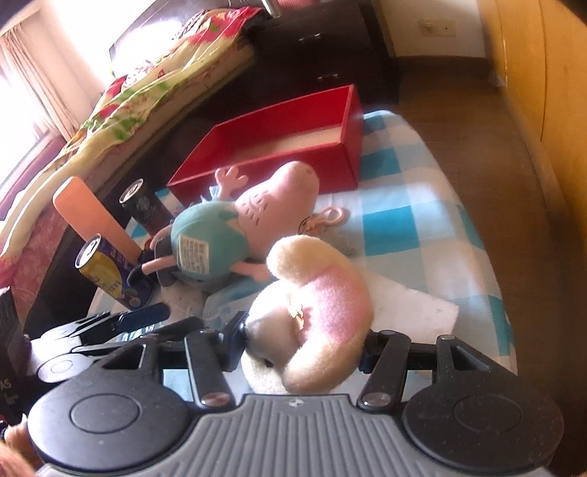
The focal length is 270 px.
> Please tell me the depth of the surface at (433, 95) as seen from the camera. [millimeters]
854 mm
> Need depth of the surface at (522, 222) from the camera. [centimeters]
45 cm
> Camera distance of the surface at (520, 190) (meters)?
0.49 m
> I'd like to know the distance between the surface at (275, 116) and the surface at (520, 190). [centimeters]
59 cm
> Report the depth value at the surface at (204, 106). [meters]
0.77 m
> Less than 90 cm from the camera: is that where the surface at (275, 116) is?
Yes
